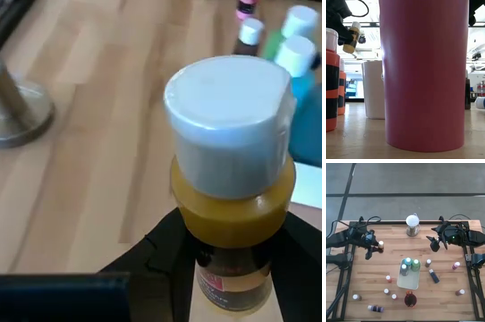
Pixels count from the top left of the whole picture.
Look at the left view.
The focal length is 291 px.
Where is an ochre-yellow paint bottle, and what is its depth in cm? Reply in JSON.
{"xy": [229, 205], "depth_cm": 6.5}
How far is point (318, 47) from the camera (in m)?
0.520
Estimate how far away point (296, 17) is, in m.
0.252
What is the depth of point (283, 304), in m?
0.085
